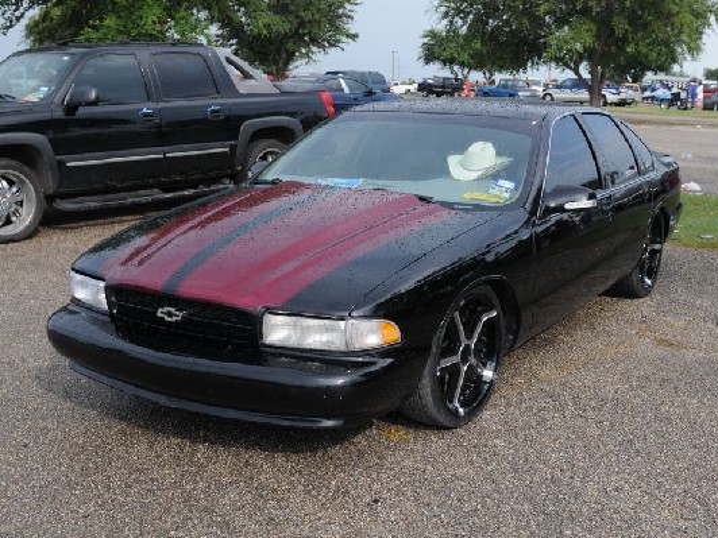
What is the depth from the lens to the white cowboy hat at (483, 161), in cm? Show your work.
Opposite edges: (446, 162), (511, 158)
Physical size parallel to the image plane ≈ 34.4 cm
Apparent size = sqrt((511 - 446)^2 + (162 - 158)^2) = 65 px
Focal length ≈ 870 px
Depth = focal length * physical size / apparent size = 870 * 34.4 / 65 = 460.4 cm
